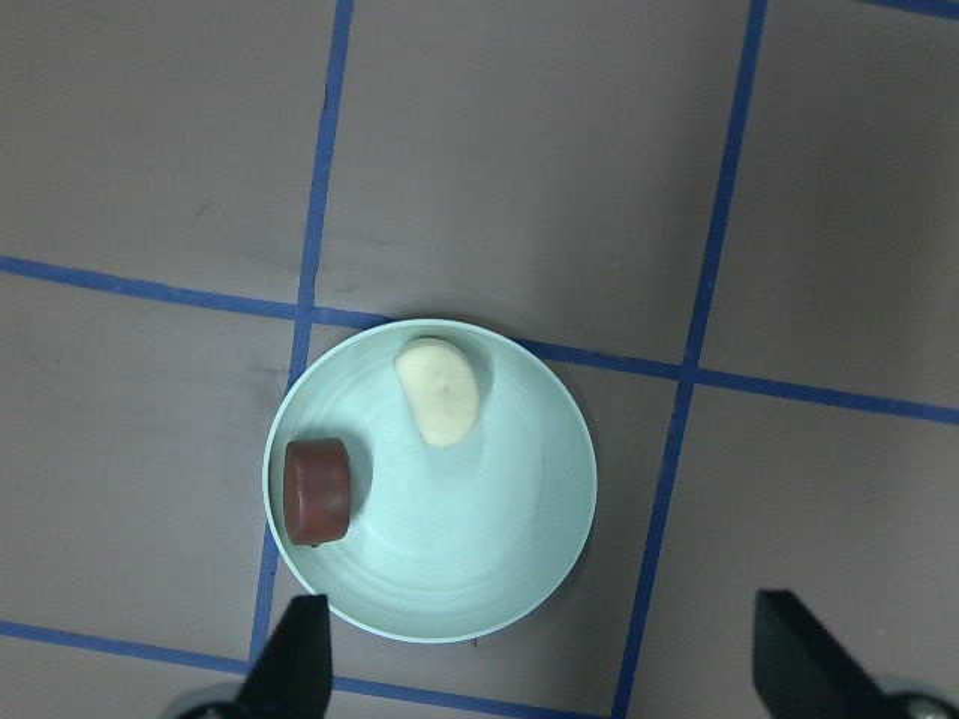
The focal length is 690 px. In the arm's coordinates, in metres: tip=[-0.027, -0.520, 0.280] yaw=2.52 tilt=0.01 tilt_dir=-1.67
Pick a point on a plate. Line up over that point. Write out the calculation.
Plate: at (468, 532)
Spot straight below the gripper: (505, 411)
Gap right in the image ≈ -0.025 m
Gap up in the image ≈ -0.078 m
Image right, in the arm's axes = (cos(yaw), sin(yaw)) = (cos(2.52), sin(2.52)) = (-0.813, 0.582)
Image up, in the arm's axes = (-sin(yaw), cos(yaw)) = (-0.582, -0.813)
Move = gap right × image right + gap up × image up = -0.025 × (-0.813, 0.582) + (-0.078) × (-0.582, -0.813) = (0.066, 0.049) m
Goal = tip + move = (-0.027, -0.520) + (0.066, 0.049) = (0.039, -0.471) m
Distance to move = √(0.066² + 0.049²) = 0.082 m
Lined up already (within 0.02 m)? 0.082 ≥ 0.02, so no
